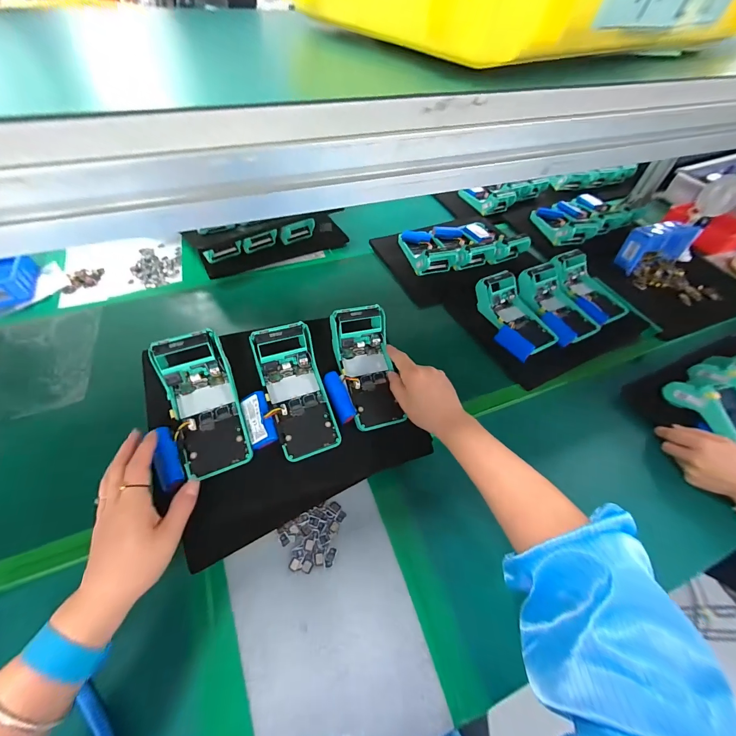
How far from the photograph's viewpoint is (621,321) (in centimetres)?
70.2

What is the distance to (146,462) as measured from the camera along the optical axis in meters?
0.33

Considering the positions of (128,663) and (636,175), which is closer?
(128,663)

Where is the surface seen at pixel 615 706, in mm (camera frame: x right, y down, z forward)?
(154, 211, 200)

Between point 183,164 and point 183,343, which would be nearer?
point 183,164

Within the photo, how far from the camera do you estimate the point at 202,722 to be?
314mm

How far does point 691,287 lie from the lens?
0.73 metres

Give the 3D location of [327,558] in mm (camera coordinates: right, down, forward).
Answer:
(-51, 235, 396)

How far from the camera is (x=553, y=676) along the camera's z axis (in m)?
0.23

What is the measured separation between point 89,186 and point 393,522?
430 millimetres

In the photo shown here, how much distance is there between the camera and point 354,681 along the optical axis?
333 mm

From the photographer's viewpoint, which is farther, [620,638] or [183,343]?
[183,343]

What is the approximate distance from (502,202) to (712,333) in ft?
1.91

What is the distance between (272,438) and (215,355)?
12.6cm

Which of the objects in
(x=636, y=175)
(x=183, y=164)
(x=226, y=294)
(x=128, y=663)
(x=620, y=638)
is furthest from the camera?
(x=636, y=175)

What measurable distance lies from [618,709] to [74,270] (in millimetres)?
1064

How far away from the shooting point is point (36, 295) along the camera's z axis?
67.0 cm

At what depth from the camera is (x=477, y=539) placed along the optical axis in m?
0.42

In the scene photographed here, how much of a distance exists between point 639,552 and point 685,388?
15.31 inches

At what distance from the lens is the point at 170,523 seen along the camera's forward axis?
1.018 ft

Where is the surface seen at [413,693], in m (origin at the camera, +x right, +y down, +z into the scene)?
(0.047, 0.333, 0.328)

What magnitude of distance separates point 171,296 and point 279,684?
2.210 feet

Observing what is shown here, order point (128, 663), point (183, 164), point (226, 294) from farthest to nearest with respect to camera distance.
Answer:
point (226, 294)
point (128, 663)
point (183, 164)
